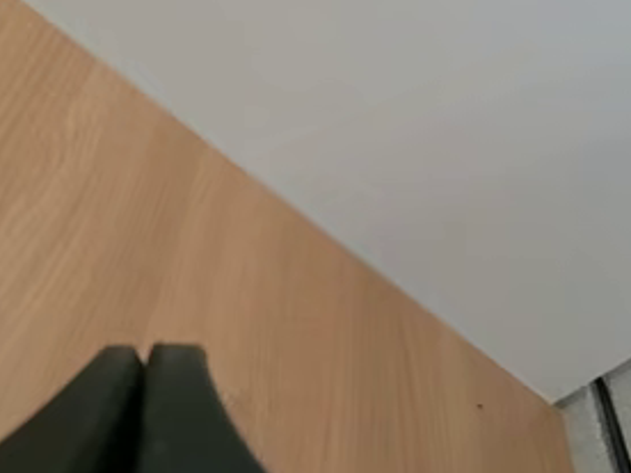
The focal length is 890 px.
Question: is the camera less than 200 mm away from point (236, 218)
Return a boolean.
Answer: False

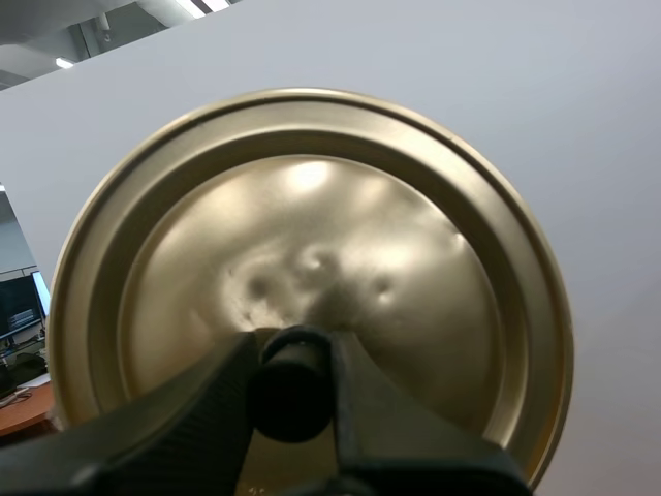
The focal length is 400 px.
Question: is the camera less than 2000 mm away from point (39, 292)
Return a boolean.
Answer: False

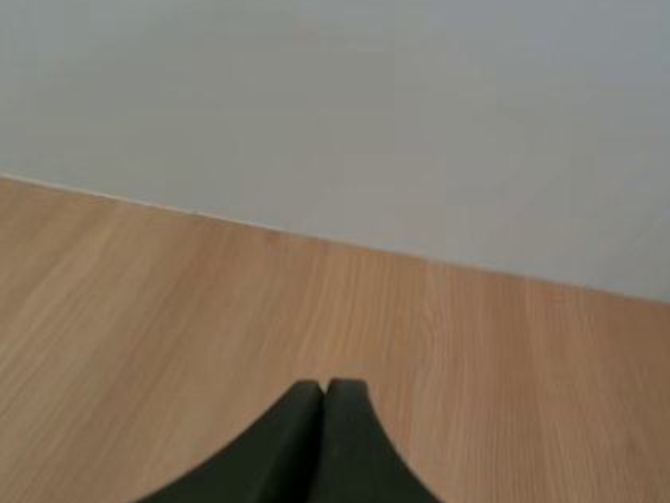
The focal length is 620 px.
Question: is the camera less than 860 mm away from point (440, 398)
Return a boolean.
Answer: True

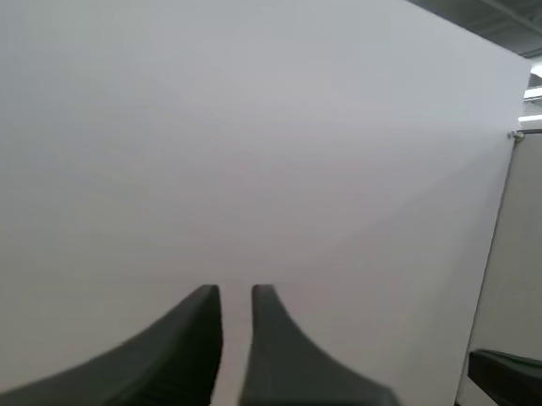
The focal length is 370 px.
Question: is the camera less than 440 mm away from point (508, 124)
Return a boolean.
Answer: False

